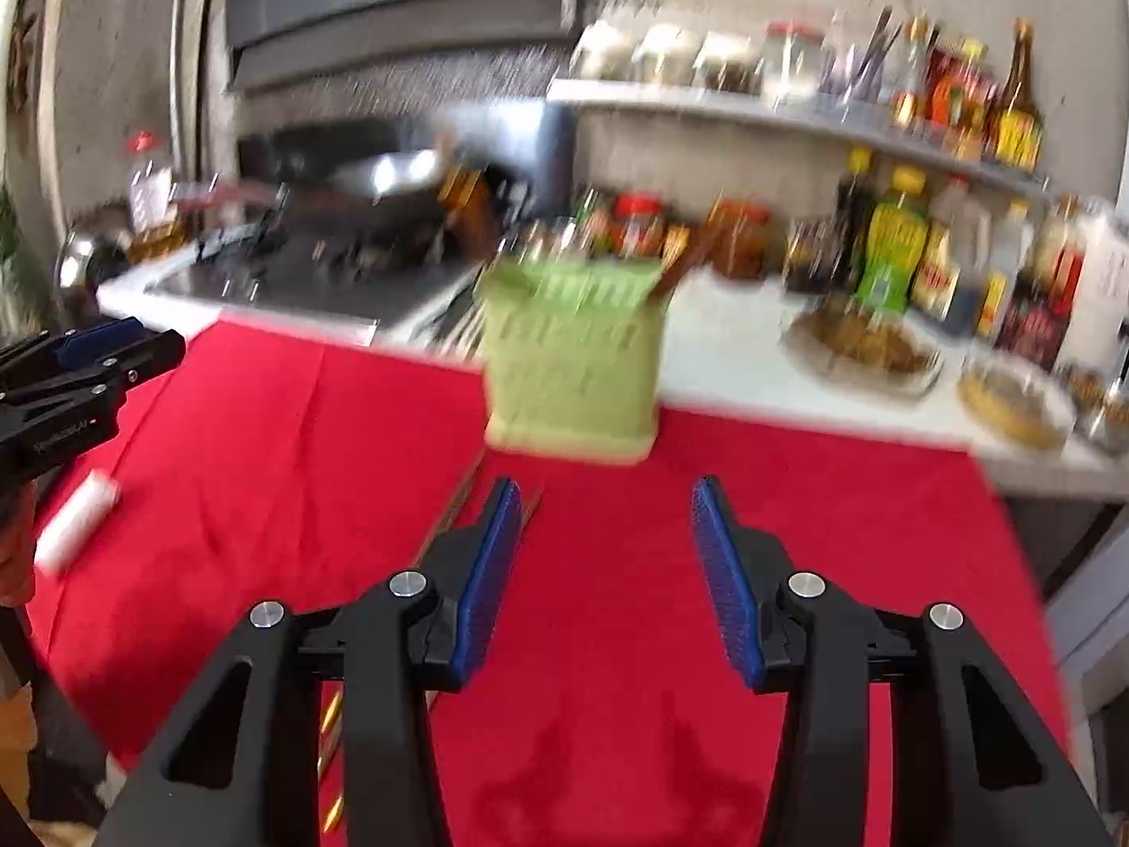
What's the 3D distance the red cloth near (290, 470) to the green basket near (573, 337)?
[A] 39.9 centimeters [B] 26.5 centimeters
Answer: B
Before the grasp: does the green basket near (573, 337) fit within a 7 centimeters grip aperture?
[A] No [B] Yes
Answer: A
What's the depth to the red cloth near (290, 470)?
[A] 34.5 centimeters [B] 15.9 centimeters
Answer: A
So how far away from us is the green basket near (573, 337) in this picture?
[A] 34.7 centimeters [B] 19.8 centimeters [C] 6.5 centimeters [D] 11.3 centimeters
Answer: A
